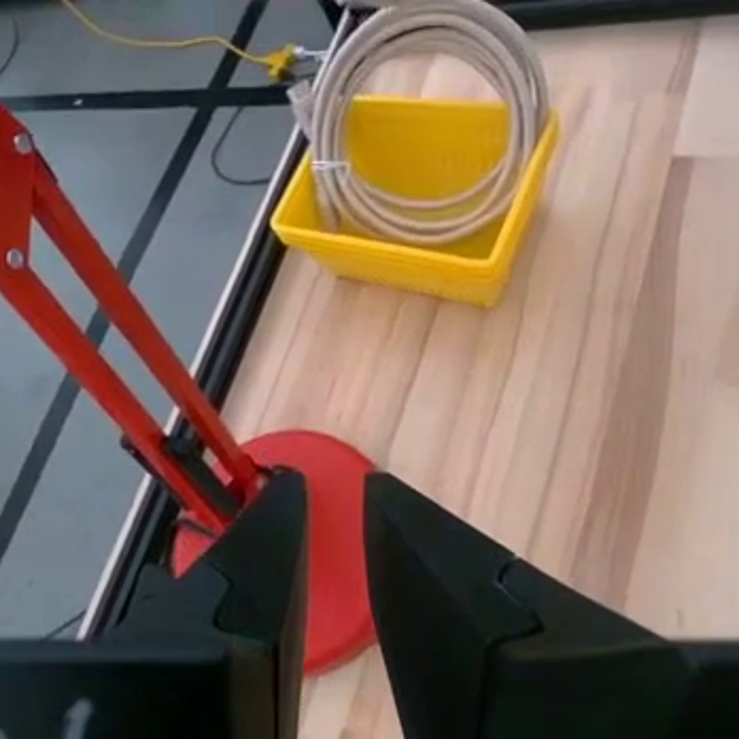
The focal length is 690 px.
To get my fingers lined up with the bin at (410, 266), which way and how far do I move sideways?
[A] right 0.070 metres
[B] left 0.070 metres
A
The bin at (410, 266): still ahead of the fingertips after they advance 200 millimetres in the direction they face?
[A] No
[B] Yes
B
